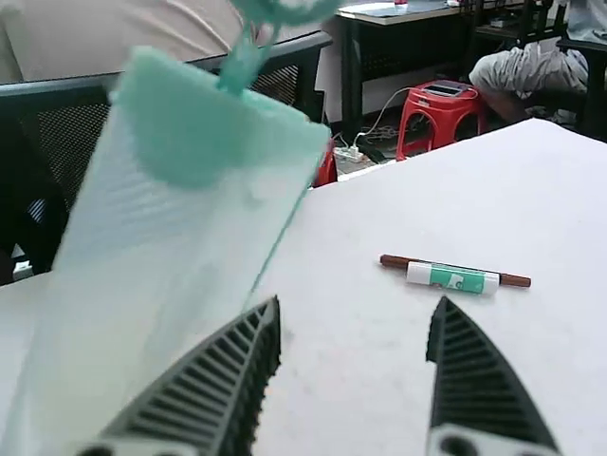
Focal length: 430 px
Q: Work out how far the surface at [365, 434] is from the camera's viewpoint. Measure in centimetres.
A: About 28.2 cm
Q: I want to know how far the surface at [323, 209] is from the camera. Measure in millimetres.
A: About 500 mm
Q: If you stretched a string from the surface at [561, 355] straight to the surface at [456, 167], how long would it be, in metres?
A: About 0.281 m
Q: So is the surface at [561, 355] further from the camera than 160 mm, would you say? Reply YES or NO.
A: YES
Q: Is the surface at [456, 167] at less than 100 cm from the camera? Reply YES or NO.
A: YES
